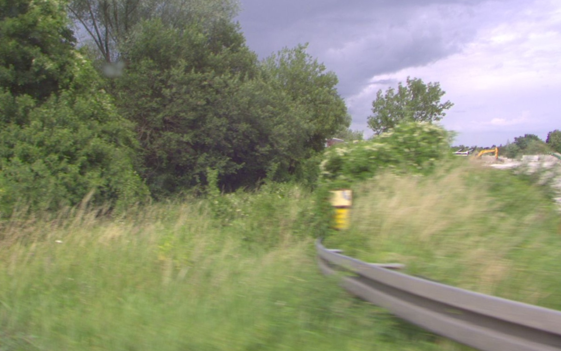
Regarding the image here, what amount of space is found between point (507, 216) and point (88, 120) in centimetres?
1103

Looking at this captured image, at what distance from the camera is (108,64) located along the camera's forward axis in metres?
21.3

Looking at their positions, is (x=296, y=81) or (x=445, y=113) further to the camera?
(x=445, y=113)

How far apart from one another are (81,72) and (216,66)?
26.4ft

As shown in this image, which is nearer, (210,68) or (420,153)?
(420,153)

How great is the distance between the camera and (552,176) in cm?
1037

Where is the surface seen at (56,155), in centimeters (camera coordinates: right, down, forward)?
(-547, -47, 1051)

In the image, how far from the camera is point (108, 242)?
259 inches

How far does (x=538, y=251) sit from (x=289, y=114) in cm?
2002

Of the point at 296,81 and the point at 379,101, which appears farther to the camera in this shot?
the point at 379,101

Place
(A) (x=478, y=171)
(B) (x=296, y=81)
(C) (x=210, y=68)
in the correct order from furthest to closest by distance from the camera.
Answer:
(B) (x=296, y=81)
(C) (x=210, y=68)
(A) (x=478, y=171)

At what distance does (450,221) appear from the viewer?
549cm

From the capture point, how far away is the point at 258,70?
22433 mm

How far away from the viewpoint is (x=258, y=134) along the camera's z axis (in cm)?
1968

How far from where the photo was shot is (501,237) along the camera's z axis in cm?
512

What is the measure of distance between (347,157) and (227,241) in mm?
3293

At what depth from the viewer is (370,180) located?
814 cm

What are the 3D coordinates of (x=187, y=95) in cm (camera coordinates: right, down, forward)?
(-364, -303, 1740)

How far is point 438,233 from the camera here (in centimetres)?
496

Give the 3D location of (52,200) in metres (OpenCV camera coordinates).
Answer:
(-4.94, 0.54, 9.35)

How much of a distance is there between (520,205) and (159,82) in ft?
51.8

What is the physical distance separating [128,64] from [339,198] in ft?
62.6

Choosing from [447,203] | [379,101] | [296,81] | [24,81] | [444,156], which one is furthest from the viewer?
[379,101]
